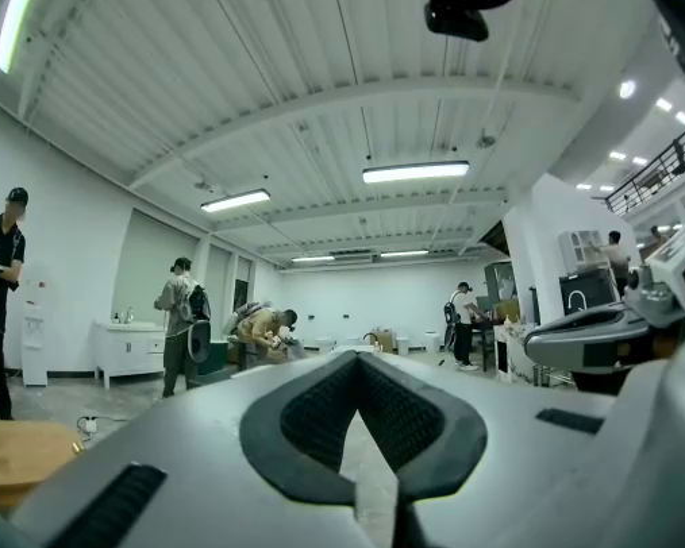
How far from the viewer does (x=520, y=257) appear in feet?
8.902

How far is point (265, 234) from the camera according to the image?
437.1cm

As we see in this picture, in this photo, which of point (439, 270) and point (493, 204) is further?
point (439, 270)

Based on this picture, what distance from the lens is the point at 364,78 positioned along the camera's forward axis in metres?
1.197

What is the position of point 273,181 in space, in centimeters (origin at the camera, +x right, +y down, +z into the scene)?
(-95.7, -125.6, 256.5)

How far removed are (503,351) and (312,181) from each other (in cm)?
354.1

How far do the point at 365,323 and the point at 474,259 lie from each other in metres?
3.364

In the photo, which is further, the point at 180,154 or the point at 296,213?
the point at 296,213

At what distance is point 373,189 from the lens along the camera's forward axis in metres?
2.785

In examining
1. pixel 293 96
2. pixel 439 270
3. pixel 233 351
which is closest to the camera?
pixel 293 96

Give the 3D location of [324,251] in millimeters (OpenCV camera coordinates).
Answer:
(-432, -544, 4966)

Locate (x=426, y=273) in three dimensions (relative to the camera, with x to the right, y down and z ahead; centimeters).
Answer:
(216.3, 0.2, 504.0)

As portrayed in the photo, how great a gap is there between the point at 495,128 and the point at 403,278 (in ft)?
13.044

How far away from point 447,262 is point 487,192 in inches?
102.43

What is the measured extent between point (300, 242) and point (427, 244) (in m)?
3.053

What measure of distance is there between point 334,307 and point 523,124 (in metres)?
5.126

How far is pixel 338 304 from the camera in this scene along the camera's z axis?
5.346 metres

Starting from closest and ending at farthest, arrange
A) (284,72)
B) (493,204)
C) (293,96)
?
1. (284,72)
2. (293,96)
3. (493,204)

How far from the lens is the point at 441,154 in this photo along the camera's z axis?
78.64 inches

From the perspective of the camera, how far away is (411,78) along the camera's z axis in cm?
113.5

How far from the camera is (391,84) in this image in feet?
3.830

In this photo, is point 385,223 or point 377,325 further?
point 377,325

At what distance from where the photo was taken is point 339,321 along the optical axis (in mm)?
5283
